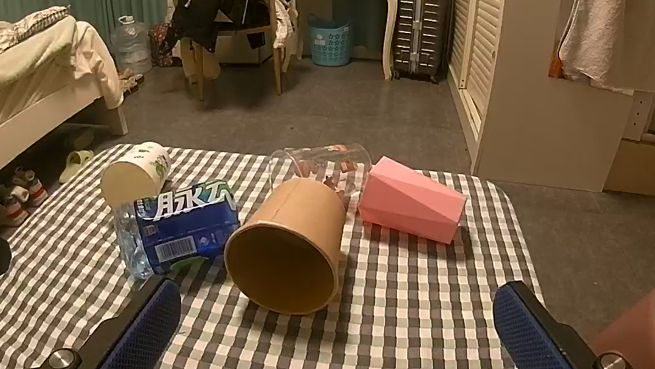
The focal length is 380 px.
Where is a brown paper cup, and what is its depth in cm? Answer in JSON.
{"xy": [282, 256], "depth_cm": 32.9}
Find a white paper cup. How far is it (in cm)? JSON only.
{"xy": [137, 176], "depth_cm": 35.3}
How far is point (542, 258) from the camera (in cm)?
104.5
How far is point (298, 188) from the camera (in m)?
0.31
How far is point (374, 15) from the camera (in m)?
2.47
